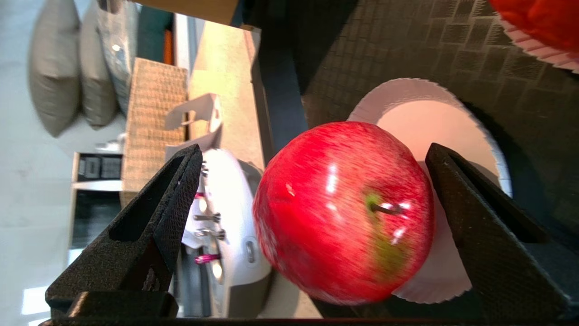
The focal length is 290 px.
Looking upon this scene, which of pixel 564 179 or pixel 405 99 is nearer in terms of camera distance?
pixel 564 179

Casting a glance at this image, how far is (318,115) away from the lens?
0.224m

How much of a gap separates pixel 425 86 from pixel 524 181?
5.5cm

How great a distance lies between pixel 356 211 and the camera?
9.6cm

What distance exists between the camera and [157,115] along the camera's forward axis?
76.6 cm

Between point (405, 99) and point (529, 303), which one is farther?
point (405, 99)

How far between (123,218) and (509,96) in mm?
137

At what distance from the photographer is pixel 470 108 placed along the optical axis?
0.120 meters

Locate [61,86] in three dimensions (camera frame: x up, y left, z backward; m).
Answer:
(0.310, 0.905, -1.157)

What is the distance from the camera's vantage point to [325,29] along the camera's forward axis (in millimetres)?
217

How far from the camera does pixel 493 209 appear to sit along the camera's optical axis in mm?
85

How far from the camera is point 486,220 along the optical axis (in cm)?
8.1

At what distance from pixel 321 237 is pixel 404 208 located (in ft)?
0.095

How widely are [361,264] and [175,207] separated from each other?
0.062 metres

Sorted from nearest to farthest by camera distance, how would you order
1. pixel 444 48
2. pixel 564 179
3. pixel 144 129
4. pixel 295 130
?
pixel 564 179
pixel 444 48
pixel 295 130
pixel 144 129

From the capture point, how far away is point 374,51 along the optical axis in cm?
17.1

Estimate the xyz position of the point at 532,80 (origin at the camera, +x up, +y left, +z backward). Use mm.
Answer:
(29, -85, -102)
